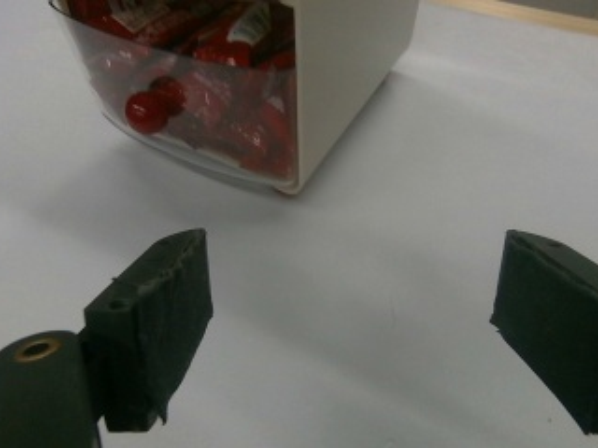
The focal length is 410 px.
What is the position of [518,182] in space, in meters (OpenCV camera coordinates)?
(0.120, -0.023, 0.216)

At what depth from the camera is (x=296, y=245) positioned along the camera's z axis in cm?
19.3

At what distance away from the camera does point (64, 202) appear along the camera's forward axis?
21.3 centimetres

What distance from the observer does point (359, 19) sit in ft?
0.565

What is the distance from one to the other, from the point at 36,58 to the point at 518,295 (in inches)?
13.76

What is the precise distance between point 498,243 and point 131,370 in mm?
176

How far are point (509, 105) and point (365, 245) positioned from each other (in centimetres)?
15.4

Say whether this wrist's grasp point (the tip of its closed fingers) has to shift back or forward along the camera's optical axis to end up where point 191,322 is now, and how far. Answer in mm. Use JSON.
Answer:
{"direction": "back", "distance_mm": 28}

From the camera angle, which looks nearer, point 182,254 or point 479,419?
point 182,254

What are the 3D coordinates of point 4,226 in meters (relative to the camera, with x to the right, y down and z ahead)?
(-0.145, 0.001, 0.204)

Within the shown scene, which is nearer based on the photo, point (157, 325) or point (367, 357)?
point (157, 325)

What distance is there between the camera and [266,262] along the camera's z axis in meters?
0.187

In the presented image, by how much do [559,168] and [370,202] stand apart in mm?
112

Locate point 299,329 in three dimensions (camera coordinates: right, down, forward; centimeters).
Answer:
(0.1, 4.3, 16.7)

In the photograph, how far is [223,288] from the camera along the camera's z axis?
0.588ft

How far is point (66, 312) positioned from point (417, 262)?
15.5cm

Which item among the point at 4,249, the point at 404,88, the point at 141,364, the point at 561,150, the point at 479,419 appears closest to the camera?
the point at 141,364

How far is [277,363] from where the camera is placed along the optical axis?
0.158 meters

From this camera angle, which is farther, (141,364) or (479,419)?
(479,419)

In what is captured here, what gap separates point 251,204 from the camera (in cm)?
20.9

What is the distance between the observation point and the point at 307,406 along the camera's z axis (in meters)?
0.148

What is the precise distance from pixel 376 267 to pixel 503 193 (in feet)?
0.284

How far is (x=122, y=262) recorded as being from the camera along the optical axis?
0.621 ft

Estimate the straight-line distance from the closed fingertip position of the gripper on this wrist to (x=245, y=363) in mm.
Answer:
74

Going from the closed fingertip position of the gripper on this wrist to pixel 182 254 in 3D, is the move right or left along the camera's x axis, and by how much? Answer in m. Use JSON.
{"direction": "left", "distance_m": 0.037}

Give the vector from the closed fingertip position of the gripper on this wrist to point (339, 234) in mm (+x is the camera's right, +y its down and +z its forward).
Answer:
(6, -4, 84)

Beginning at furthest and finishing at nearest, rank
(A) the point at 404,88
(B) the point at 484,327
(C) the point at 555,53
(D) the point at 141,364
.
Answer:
(C) the point at 555,53 > (A) the point at 404,88 > (B) the point at 484,327 > (D) the point at 141,364
